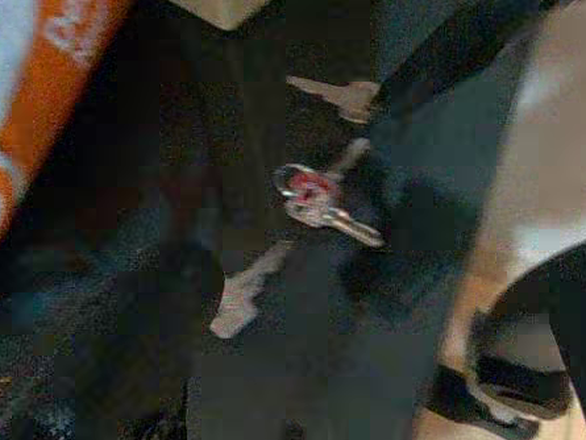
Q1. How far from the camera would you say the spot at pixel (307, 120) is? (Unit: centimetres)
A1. 28.8 centimetres, roughly.

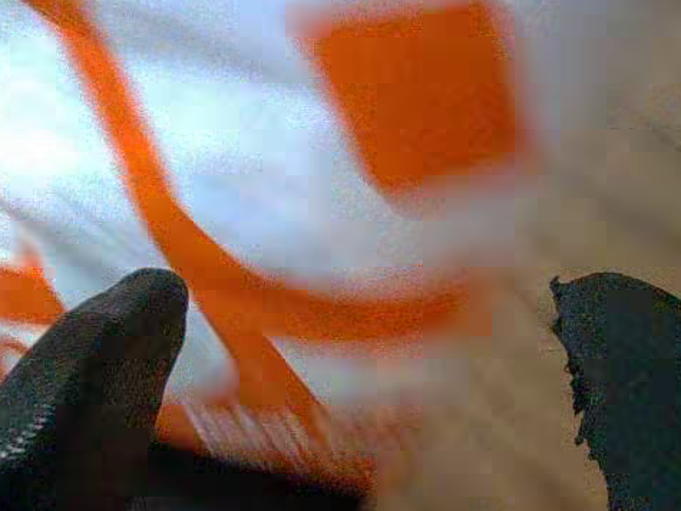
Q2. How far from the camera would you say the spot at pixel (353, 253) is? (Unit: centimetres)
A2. 21.5 centimetres, roughly.

